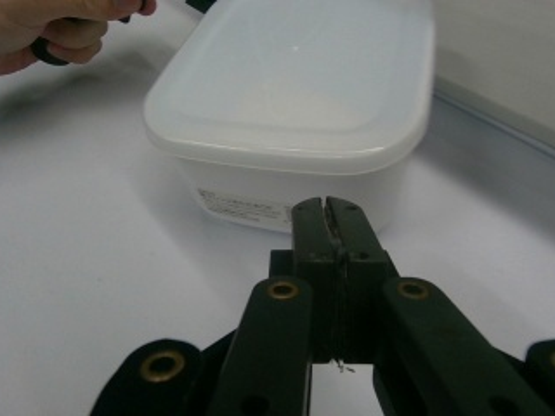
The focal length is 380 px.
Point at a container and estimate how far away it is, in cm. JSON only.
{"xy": [299, 113], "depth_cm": 13.7}
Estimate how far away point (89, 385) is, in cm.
15.6
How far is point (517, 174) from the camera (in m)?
0.185
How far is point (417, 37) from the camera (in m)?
0.154
